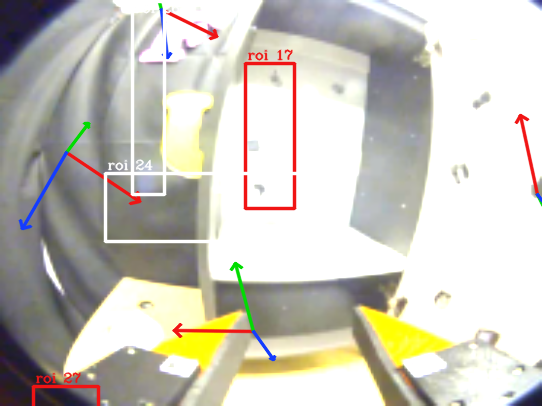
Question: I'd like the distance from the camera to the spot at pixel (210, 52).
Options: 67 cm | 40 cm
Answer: 67 cm

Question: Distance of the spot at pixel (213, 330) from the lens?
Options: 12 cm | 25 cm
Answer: 12 cm

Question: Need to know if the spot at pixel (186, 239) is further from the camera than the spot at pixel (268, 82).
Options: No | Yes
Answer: Yes

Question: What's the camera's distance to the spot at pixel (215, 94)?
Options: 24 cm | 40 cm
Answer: 24 cm

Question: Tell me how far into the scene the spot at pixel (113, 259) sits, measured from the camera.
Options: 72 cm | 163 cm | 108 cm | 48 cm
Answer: 72 cm

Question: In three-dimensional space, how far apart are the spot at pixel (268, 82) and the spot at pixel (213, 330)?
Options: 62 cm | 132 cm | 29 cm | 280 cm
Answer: 62 cm

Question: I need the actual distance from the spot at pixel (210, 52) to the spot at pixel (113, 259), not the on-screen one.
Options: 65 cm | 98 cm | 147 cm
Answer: 98 cm

